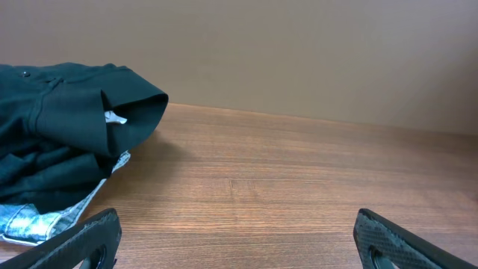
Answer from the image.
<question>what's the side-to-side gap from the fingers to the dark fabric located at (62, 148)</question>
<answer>left 17.3 cm</answer>
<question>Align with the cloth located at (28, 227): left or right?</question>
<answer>left</answer>
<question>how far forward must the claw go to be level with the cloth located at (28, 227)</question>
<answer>9.2 cm</answer>
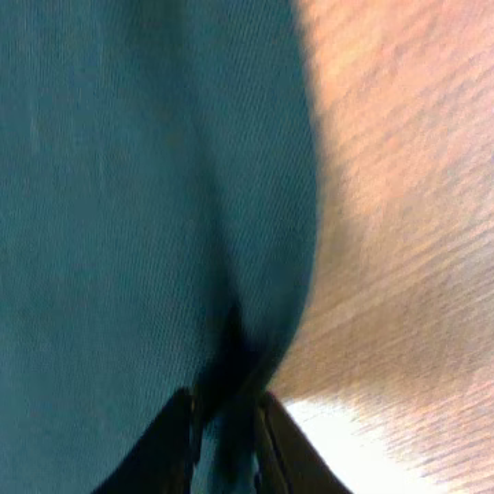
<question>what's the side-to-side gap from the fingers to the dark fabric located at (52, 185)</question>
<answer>left 4.0 cm</answer>
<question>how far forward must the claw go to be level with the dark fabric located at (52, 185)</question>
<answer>2.9 cm</answer>
